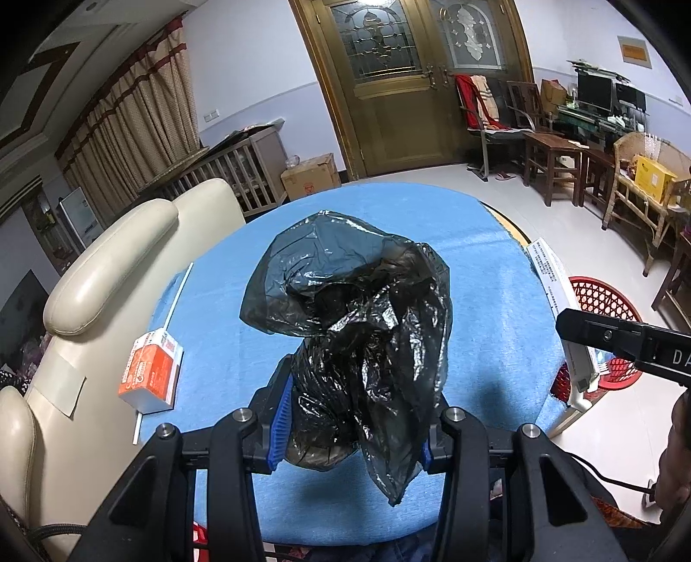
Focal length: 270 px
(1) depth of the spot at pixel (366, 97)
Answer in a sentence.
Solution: From where the picture was taken, the spot at pixel (366, 97) is about 1.98 m away.
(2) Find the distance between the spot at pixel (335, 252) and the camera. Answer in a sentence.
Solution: The z-distance from the camera to the spot at pixel (335, 252) is 0.09 m.
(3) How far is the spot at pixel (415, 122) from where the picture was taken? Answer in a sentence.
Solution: The distance between the lens and the spot at pixel (415, 122) is 2.10 m.
